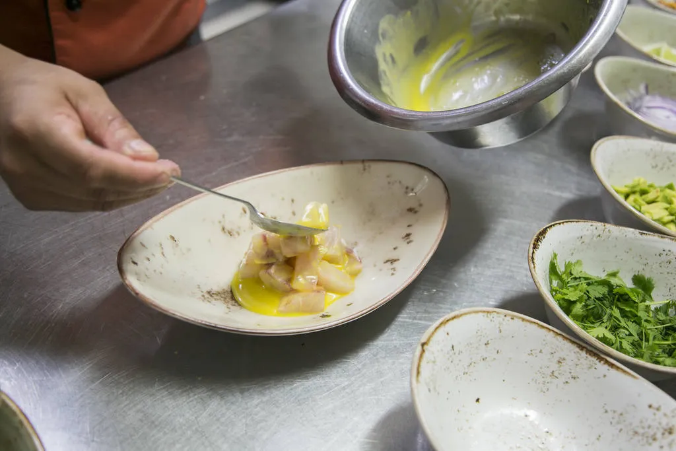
1. Work out how far the white ceramic bowl near 223,236 is from the camera's viewpoint.
62.5 centimeters
2. Estimate the distance between the camera and the spoon.
59.3 centimeters
3. Which lies at the greater depth: the spot at pixel 6,280 or the spot at pixel 447,342?
the spot at pixel 6,280
